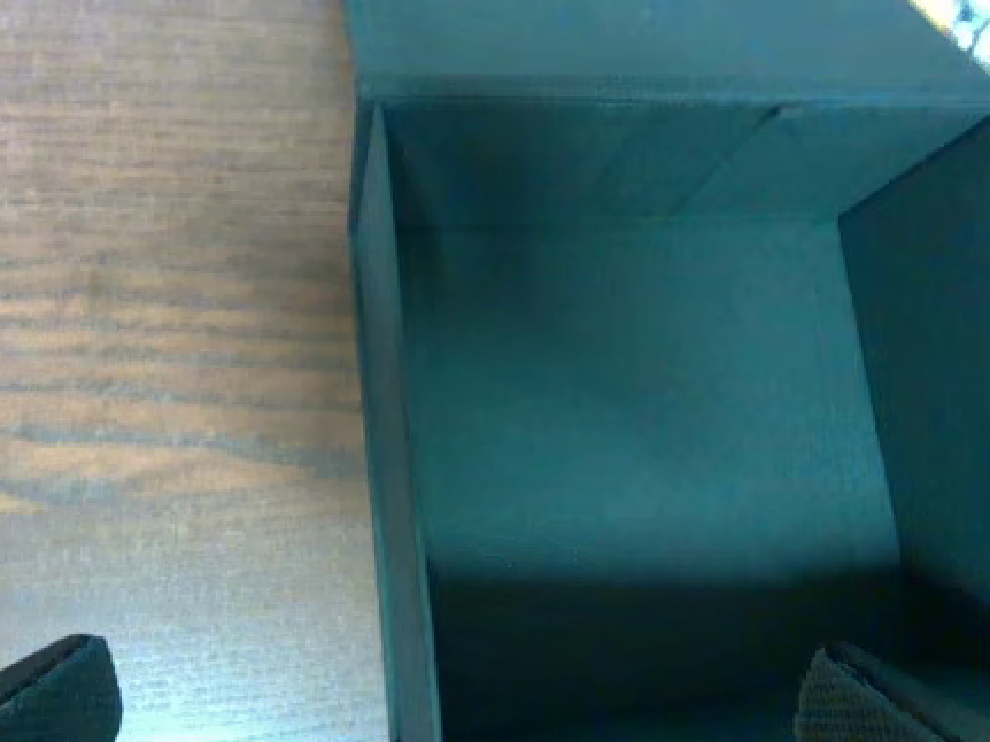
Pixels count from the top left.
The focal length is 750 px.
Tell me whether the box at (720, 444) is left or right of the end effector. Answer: right
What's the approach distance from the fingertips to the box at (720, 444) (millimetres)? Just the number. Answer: 171
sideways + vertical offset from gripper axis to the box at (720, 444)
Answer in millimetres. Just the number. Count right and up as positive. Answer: 99, -58
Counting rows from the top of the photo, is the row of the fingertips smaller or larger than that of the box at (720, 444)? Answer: larger
